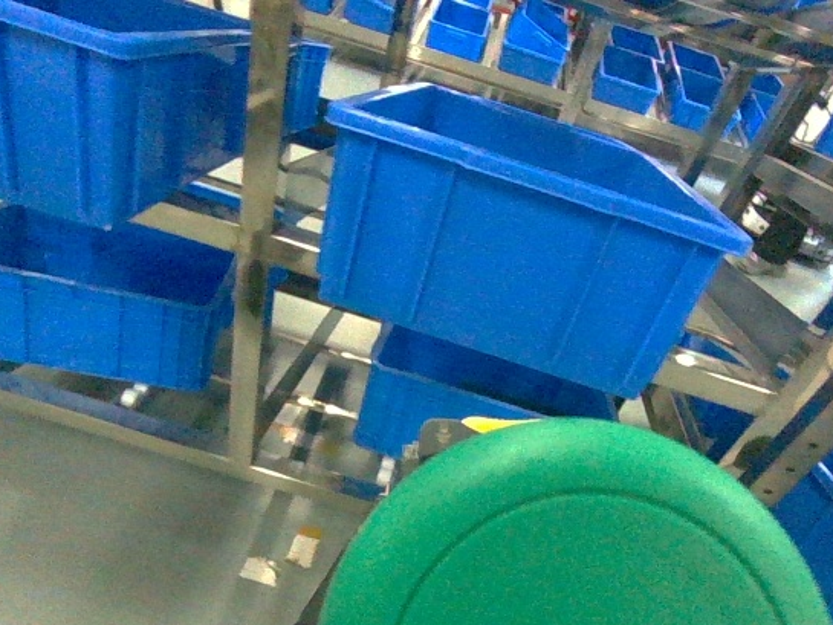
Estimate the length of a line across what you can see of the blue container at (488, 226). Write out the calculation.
Physical size ~ 32.8 cm
Endpoints: (333, 176), (698, 294)
Size in pixels = sqrt((698 - 333)**2 + (294 - 176)**2) = 384 px
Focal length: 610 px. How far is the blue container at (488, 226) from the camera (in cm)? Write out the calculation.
Distance = focal length * physical size / size in pixels = 610 * 32.8 / 384 = 52.1 cm
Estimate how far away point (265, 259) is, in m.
0.712
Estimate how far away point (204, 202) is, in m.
0.715
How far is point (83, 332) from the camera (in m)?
0.970
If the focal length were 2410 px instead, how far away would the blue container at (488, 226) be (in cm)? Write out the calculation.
Distance = focal length * physical size / size in pixels = 2410 * 32.8 / 384 = 205.9 cm
